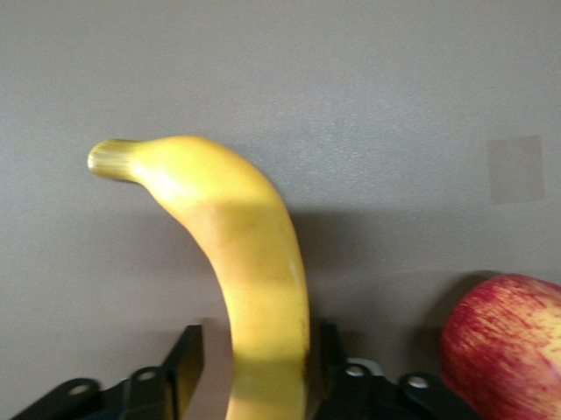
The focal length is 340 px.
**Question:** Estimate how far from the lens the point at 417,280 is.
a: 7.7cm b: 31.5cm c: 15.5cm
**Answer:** c

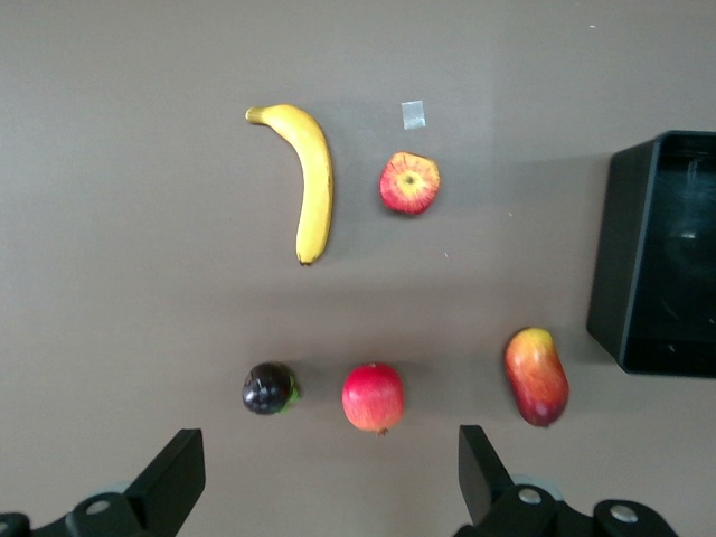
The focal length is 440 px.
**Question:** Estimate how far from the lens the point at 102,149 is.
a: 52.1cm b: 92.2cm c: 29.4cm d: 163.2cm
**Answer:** a

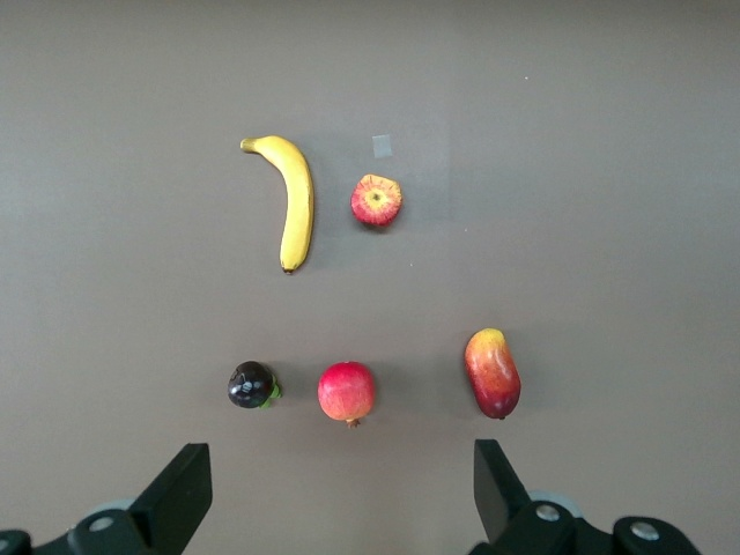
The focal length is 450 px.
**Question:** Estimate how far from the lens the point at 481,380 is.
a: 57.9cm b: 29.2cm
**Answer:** a

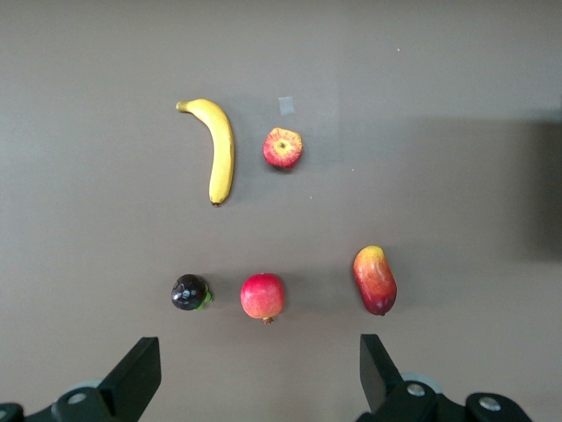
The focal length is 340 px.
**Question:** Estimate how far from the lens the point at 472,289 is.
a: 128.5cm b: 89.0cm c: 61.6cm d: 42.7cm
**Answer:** c

